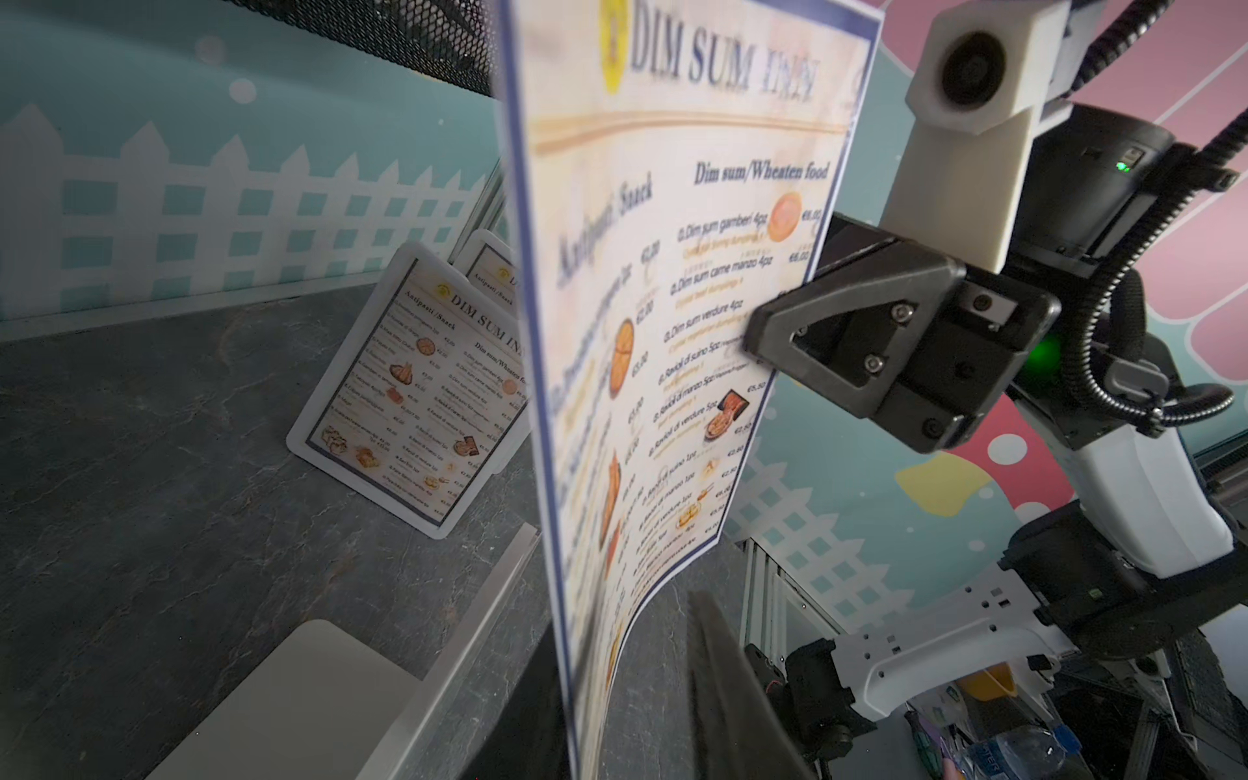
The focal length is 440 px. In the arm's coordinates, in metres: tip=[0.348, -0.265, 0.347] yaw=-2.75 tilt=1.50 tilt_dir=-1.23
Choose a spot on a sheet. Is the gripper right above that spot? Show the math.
Sheet: at (675, 338)
Where the gripper would land: below the picture
Error right in the picture ~ -0.013 m
Error up in the picture ~ 0.053 m
Picture right, in the arm's axes = (cos(yaw), sin(yaw)) = (cos(-2.75), sin(-2.75)) = (-0.924, -0.382)
Picture up, in the arm's axes = (-sin(yaw), cos(yaw)) = (0.382, -0.924)
Move = error right * picture right + error up * picture up = -0.013 * (-0.924, -0.382) + 0.053 * (0.382, -0.924) = (0.032, -0.044) m
Goal = tip + move = (0.348, -0.265) + (0.032, -0.044) = (0.380, -0.309) m
Length of the move = sqrt(0.032**2 + (-0.044)**2) = 0.054 m
Lined up (within 0.02 m)? 0.054 >= 0.02, so no
